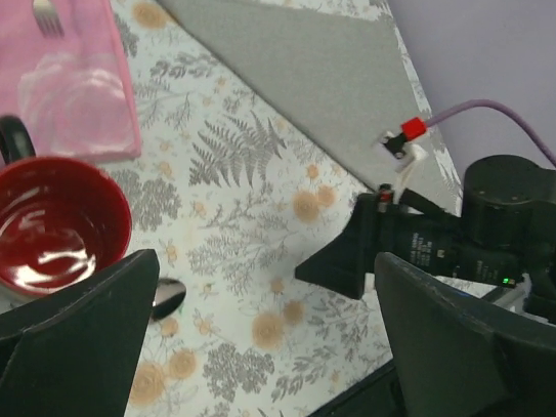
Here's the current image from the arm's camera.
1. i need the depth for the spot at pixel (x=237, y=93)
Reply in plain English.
537 millimetres, roughly.
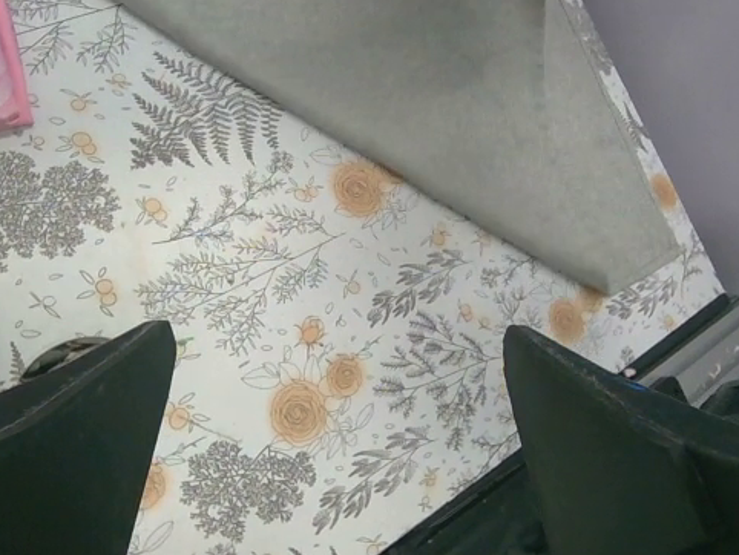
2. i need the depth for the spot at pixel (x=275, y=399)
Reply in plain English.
391 millimetres, roughly.
